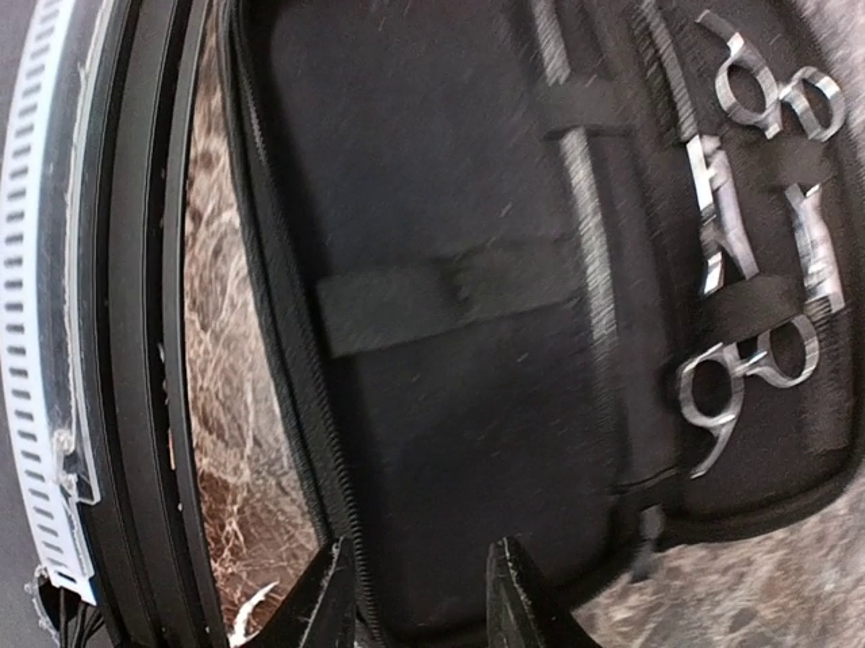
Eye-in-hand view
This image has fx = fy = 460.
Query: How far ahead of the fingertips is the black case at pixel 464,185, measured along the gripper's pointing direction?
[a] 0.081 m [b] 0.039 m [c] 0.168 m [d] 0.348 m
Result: [a]
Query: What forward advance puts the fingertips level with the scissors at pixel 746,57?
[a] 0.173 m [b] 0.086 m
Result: [b]
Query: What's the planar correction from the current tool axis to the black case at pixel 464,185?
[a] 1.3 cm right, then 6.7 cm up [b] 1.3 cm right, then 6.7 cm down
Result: [a]
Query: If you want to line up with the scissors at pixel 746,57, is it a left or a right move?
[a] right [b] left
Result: [a]
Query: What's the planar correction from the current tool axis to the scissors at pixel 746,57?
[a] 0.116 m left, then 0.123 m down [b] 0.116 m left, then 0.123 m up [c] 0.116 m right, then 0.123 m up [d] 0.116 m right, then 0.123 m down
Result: [c]
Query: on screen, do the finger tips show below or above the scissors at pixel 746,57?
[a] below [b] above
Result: [a]
